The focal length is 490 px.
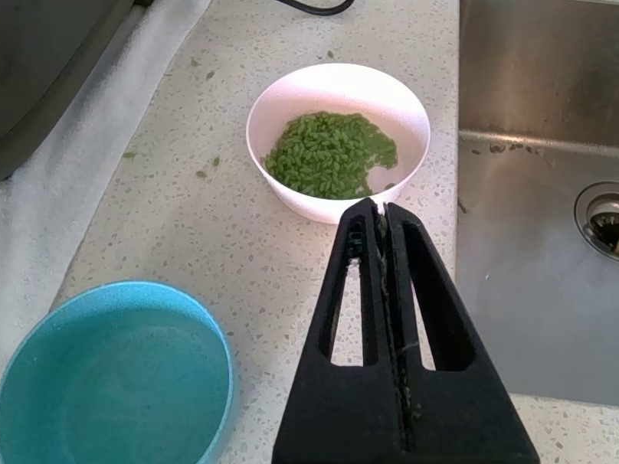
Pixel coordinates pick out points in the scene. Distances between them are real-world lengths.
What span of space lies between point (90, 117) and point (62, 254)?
0.350ft

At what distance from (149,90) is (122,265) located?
144mm

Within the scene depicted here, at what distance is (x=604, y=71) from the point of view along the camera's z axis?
0.449 metres

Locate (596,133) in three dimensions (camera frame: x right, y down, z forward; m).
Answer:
(0.300, -0.103, 0.500)

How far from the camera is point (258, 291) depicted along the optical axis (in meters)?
0.306

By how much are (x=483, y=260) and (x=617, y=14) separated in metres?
0.240

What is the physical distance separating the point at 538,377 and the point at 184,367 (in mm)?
290

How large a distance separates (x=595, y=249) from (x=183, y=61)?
40.7 centimetres

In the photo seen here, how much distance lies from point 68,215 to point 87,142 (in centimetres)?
5.8

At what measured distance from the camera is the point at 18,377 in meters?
0.249

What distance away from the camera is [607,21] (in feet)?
1.357

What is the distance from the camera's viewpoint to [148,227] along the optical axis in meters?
0.326

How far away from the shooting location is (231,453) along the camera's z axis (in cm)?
25.1

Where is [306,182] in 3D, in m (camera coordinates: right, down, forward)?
(-0.002, -0.032, 0.326)

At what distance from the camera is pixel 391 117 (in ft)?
1.090

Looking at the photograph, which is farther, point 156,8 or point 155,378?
point 156,8

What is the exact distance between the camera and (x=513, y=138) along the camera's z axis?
52.1 cm

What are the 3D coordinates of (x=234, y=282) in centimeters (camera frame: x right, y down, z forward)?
(-4.6, 3.1, 31.1)

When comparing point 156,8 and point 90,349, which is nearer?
point 90,349

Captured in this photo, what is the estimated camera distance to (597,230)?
46.6 cm

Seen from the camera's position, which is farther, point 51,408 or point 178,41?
point 178,41
